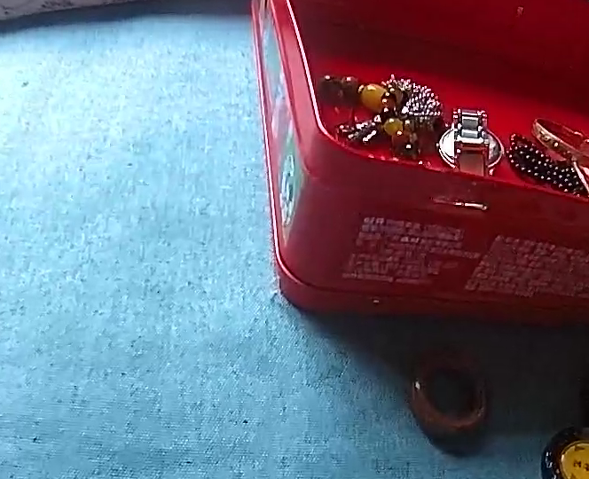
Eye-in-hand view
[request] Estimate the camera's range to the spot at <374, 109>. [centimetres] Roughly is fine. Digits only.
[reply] 27
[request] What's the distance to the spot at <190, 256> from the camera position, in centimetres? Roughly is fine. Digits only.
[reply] 19
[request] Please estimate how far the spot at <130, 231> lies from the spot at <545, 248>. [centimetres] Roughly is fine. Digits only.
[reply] 14
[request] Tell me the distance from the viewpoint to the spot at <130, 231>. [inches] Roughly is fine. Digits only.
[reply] 8
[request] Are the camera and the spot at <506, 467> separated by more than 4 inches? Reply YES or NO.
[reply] YES
